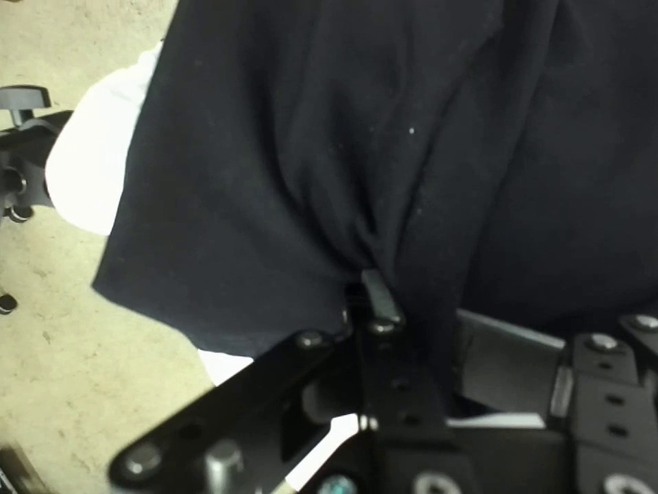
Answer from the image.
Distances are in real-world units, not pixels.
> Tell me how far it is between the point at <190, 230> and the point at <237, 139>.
3.7cm.
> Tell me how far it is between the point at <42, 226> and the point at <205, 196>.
167.6cm.
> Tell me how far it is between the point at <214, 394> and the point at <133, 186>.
10.2cm.
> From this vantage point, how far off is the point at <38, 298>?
173.7cm.
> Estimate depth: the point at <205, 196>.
18.0cm.
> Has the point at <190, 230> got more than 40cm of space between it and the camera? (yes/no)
No.
